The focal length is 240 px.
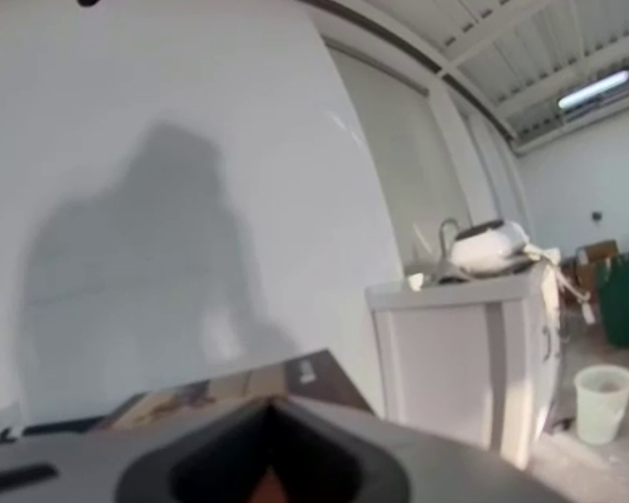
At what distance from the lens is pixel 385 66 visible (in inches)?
78.68

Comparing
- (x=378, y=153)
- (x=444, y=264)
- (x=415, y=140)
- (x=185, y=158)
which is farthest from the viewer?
(x=415, y=140)

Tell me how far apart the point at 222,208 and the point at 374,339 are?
67.6 centimetres

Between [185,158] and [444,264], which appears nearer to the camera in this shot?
[185,158]

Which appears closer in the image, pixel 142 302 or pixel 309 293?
pixel 142 302

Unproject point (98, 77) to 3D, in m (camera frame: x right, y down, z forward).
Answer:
(-0.668, -0.612, 0.524)

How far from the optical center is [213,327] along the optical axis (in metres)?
0.55

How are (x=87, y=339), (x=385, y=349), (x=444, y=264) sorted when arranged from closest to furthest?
(x=87, y=339), (x=444, y=264), (x=385, y=349)

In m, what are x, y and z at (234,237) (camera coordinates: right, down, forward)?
(-0.222, -0.043, 0.649)

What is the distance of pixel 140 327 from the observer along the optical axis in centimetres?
45.7

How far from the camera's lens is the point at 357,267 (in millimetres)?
879

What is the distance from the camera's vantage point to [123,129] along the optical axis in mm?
541

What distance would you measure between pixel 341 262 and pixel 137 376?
0.70m

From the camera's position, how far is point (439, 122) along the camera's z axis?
240.1 centimetres

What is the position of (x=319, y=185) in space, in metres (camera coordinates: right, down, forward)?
(0.020, -0.237, 0.876)

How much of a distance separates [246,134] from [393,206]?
3.178ft

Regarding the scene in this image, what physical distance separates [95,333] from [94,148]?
50.8 cm

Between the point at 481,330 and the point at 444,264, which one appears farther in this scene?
the point at 444,264

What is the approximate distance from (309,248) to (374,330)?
0.38 meters

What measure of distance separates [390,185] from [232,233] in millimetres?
1136

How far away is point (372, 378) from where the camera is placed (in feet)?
2.62

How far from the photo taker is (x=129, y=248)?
48.8cm

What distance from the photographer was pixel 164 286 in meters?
0.51
